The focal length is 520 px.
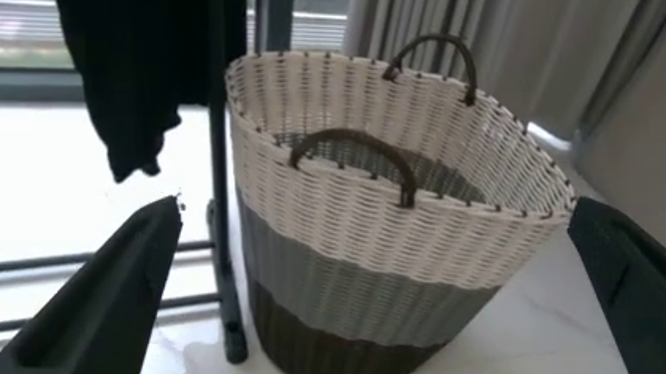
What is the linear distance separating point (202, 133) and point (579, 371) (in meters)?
1.08

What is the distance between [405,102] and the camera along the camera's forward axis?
2.970 feet

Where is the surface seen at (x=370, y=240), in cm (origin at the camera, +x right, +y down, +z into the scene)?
(4.7, 6.9, 65.8)

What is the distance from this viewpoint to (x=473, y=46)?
1408 millimetres

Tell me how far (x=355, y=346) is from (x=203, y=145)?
0.79 metres

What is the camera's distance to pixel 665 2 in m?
1.42

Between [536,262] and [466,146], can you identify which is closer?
[466,146]

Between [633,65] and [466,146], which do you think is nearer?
[466,146]

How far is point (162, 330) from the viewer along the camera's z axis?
937mm

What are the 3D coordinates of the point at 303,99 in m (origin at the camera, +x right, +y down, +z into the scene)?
(-0.053, -0.155, 0.924)

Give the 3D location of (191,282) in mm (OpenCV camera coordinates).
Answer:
(-292, 197, 1039)

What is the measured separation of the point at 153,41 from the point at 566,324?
0.98 meters

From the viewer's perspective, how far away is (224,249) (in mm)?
1027

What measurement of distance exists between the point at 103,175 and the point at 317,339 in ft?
2.33

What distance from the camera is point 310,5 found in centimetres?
152.4

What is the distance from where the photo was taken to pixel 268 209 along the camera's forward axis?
71.1cm

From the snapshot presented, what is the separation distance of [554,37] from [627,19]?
0.20m

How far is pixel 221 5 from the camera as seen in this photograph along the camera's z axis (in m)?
0.73

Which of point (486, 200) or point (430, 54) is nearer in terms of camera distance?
point (486, 200)

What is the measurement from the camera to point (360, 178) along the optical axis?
602mm

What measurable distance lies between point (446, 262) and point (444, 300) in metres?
0.09
